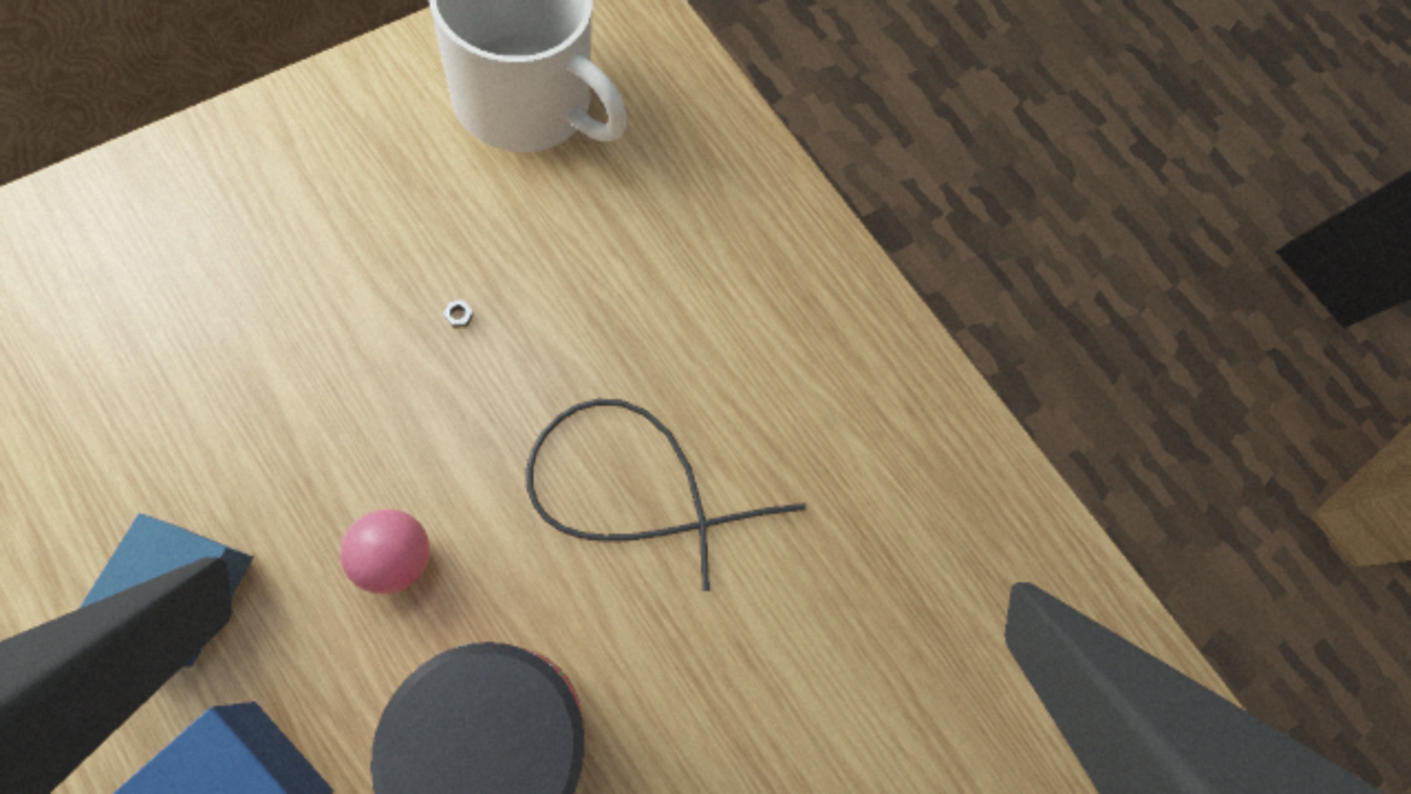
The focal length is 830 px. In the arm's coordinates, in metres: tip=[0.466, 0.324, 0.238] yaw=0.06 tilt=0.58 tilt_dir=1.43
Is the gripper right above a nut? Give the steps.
Nut: at (455, 307)
Spot straight below the gripper: (588, 645)
Error right in the picture ≈ -0.085 m
Error up in the picture ≈ 0.173 m
Picture right, in the arm's axes = (cos(yaw), sin(yaw)) = (cos(0.06), sin(0.06)) = (0.998, 0.060)
Picture up, in the arm's axes = (-sin(yaw), cos(yaw)) = (-0.060, 0.998)
Move = error right × picture right + error up × picture up = -0.085 × (0.998, 0.060) + 0.173 × (-0.060, 0.998) = (-0.095, 0.168) m
Goal = tip + move = (0.466, 0.324) + (-0.095, 0.168) = (0.371, 0.492) m
Distance to move = √((-0.095)² + 0.168²) = 0.193 m
Lined up (within 0.02 m)? 0.193 ≥ 0.02, so no
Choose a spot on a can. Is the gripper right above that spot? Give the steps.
Can: at (481, 726)
Spot straight below the gripper: (588, 645)
Error right in the picture ≈ -0.037 m
Error up in the picture ≈ -0.031 m
Picture right, in the arm's axes = (cos(yaw), sin(yaw)) = (cos(0.06), sin(0.06)) = (0.998, 0.060)
Picture up, in the arm's axes = (-sin(yaw), cos(yaw)) = (-0.060, 0.998)
Move = error right × picture right + error up × picture up = -0.037 × (0.998, 0.060) + (-0.031) × (-0.060, 0.998) = (-0.035, -0.033) m
Goal = tip + move = (0.466, 0.324) + (-0.035, -0.033) = (0.431, 0.291) m
Distance to move = √((-0.035)² + (-0.033)²) = 0.048 m
Lined up (within 0.02 m)? 0.048 ≥ 0.02, so no
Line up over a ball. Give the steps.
Ball: at (384, 552)
Spot straight below the gripper: (588, 645)
Error right in the picture ≈ -0.094 m
Error up in the picture ≈ 0.037 m
Picture right, in the arm's axes = (cos(yaw), sin(yaw)) = (cos(0.06), sin(0.06)) = (0.998, 0.060)
Picture up, in the arm's axes = (-sin(yaw), cos(yaw)) = (-0.060, 0.998)
Move = error right × picture right + error up × picture up = -0.094 × (0.998, 0.060) + 0.037 × (-0.060, 0.998) = (-0.096, 0.031) m
Goal = tip + move = (0.466, 0.324) + (-0.096, 0.031) = (0.370, 0.355) m
Distance to move = √((-0.096)² + 0.031²) = 0.101 m
Lined up before the move (within 0.02 m)? 0.101 ≥ 0.02, so no
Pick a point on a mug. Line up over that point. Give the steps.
Mug: at (528, 87)
Spot straight below the gripper: (588, 645)
Error right in the picture ≈ -0.052 m
Error up in the picture ≈ 0.279 m
Picture right, in the arm's axes = (cos(yaw), sin(yaw)) = (cos(0.06), sin(0.06)) = (0.998, 0.060)
Picture up, in the arm's axes = (-sin(yaw), cos(yaw)) = (-0.060, 0.998)
Move = error right × picture right + error up × picture up = -0.052 × (0.998, 0.060) + 0.279 × (-0.060, 0.998) = (-0.069, 0.275) m
Goal = tip + move = (0.466, 0.324) + (-0.069, 0.275) = (0.397, 0.599) m
Distance to move = √((-0.069)² + 0.275²) = 0.284 m
Lined up before the move (within 0.02 m)? 0.284 ≥ 0.02, so no
